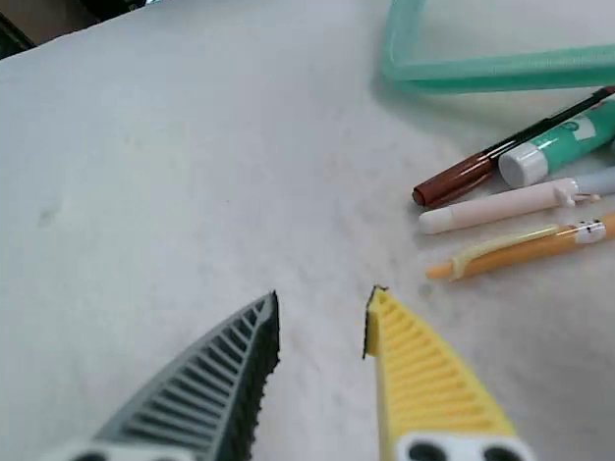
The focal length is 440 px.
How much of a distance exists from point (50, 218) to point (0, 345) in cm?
8.4

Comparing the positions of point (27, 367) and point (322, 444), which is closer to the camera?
point (322, 444)

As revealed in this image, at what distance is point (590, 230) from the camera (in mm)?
188

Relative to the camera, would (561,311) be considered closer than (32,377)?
Yes

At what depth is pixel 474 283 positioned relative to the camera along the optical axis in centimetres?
19.7

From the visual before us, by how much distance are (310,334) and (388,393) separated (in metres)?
0.105

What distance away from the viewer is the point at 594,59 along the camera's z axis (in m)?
0.192

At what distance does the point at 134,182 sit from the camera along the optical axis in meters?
0.285

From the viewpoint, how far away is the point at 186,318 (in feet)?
0.722

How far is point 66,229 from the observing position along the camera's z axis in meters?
0.275

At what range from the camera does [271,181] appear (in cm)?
25.9

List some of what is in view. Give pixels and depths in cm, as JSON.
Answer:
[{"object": "pale pen", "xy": [499, 206], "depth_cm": 20.4}, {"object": "brown pen", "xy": [465, 173], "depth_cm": 21.6}, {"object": "yellow pen", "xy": [529, 247], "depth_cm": 19.0}]

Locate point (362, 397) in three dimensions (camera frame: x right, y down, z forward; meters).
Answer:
(0.022, 0.068, 0.179)

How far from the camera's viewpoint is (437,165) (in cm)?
23.9

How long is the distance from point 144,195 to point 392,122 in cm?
15.9

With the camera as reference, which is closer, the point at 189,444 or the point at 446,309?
the point at 189,444

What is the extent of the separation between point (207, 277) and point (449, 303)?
120 mm

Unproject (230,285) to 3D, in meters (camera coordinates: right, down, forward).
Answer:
(-0.039, 0.028, 0.225)
